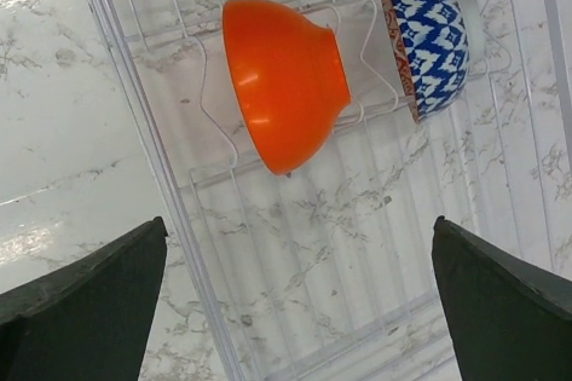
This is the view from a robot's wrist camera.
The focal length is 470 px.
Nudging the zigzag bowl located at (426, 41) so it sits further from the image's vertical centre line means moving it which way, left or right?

right

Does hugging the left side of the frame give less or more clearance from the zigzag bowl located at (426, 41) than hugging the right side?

more

